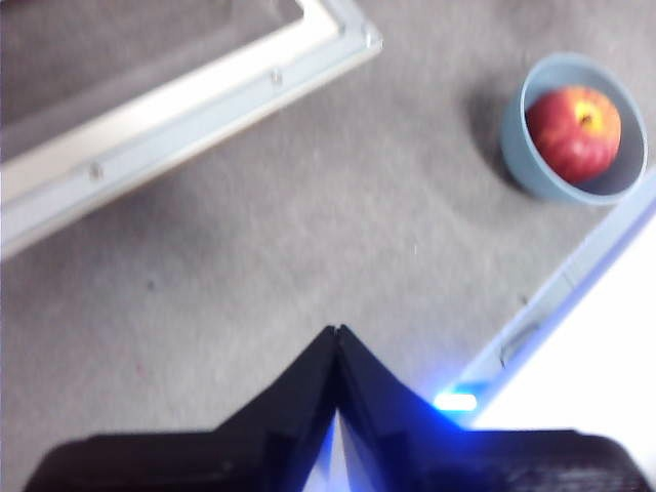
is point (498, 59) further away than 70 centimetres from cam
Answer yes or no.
No
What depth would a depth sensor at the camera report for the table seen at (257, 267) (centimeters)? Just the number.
30.7
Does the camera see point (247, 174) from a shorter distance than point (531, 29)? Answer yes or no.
Yes
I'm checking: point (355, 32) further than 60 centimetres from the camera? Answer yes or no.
No
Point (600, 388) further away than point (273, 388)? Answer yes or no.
Yes
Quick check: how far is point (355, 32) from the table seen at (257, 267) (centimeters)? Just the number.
17.3
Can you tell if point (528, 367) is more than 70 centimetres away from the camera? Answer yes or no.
No
